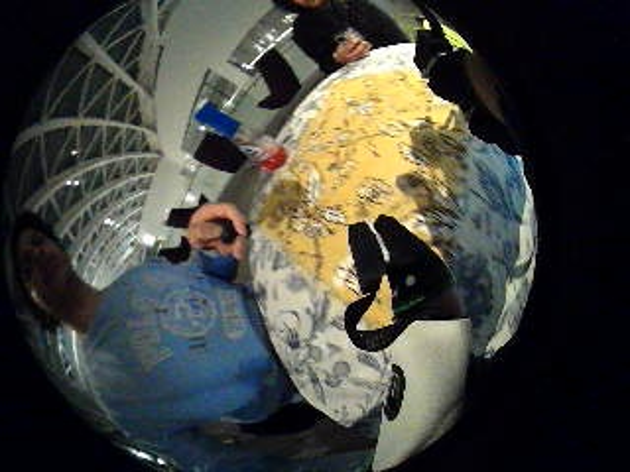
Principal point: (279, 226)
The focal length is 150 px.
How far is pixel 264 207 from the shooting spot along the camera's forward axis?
0.373 meters

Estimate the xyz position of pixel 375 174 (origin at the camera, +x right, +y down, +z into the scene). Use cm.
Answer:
(13.1, -7.1, 18.2)

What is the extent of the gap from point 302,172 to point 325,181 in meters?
0.076

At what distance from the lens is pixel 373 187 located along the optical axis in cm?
17.9

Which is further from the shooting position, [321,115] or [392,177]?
[321,115]

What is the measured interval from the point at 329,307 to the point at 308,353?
0.071 m

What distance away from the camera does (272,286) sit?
0.258m

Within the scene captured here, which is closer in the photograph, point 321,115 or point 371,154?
point 371,154

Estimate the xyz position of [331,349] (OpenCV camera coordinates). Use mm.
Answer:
(61, 145, 141)

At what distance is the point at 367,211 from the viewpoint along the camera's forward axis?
17.5 centimetres

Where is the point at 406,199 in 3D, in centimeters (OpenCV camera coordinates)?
(14.2, -2.9, 13.8)

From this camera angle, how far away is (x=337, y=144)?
0.257m

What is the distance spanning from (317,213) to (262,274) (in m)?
0.158

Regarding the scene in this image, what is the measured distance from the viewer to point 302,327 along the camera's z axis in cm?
18.2

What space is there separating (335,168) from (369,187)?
0.261 feet

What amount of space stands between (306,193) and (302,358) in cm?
26.6

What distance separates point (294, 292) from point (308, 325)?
5.4 cm

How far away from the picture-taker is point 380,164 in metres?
0.179

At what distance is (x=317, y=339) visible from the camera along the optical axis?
0.159 meters

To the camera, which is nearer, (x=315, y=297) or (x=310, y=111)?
(x=315, y=297)

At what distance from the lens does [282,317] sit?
0.214m
